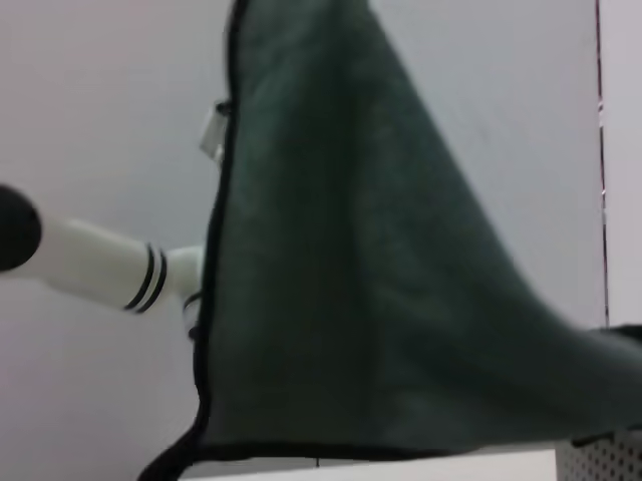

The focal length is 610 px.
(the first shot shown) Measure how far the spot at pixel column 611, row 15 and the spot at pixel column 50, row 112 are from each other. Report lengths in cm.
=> About 71.3cm
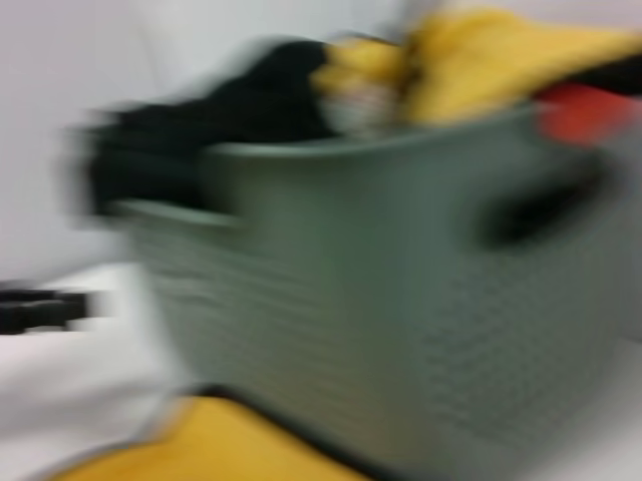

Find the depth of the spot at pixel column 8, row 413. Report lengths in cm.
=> About 53.2cm
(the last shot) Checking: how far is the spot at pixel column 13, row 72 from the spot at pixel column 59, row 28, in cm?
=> About 8.0cm
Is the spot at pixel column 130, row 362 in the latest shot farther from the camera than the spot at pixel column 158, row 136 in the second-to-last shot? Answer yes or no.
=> No
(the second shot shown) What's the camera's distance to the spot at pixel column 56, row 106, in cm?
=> About 79.2cm
